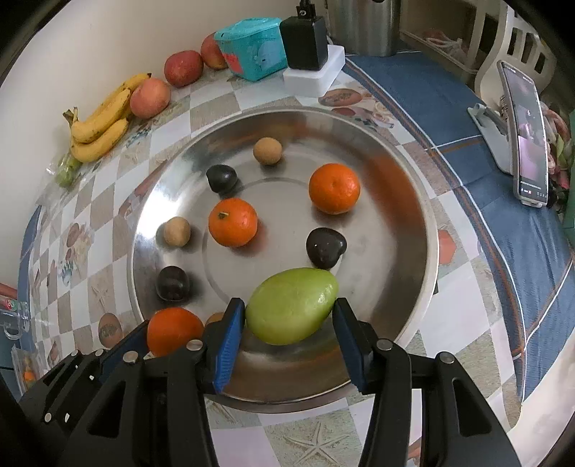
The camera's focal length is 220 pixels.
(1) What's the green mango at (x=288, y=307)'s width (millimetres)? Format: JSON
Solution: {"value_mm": 37}
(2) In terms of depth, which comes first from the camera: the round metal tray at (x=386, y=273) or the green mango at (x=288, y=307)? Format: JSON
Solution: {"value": "green mango"}
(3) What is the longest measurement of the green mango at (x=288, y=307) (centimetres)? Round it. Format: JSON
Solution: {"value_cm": 5}
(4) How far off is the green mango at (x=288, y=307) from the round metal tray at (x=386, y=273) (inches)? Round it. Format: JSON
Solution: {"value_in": 3}
